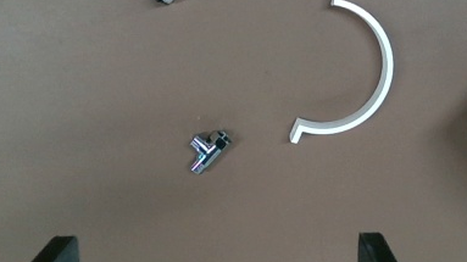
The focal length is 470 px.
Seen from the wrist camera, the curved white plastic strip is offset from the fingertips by 7.1cm right.
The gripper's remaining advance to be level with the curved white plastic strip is 39.3cm.
